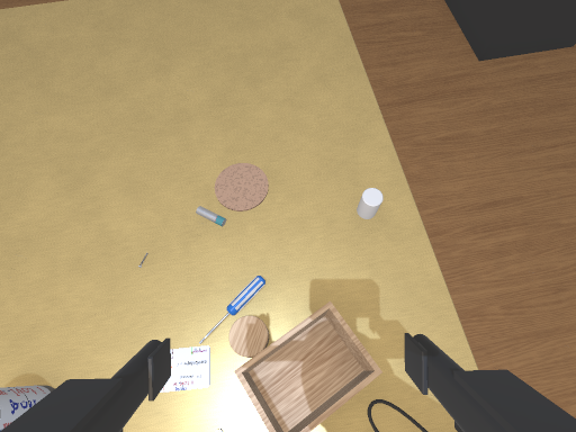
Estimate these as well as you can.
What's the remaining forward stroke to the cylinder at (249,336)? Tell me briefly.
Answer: 0.309m along the approach axis.
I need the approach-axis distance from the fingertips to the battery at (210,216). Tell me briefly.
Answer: 0.399m from the fingertips.
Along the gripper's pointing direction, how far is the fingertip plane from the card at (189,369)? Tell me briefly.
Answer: 0.316m from the fingertips.
